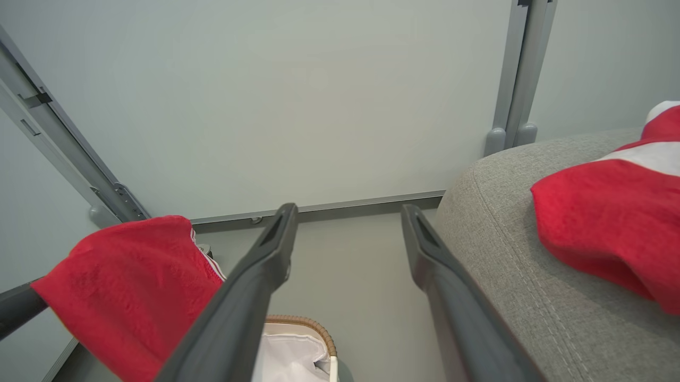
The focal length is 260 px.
Give me the depth of the surface at (x=374, y=336). Use inches. Answer: roughly 19.1 inches
How much further from the camera does the surface at (x=598, y=142) appear to be than the surface at (x=528, y=321)? Use inches. Answer: roughly 3.5 inches
How much farther than the surface at (x=346, y=26) is the surface at (x=331, y=237) from the camera? Use inches. Answer: roughly 9.9 inches
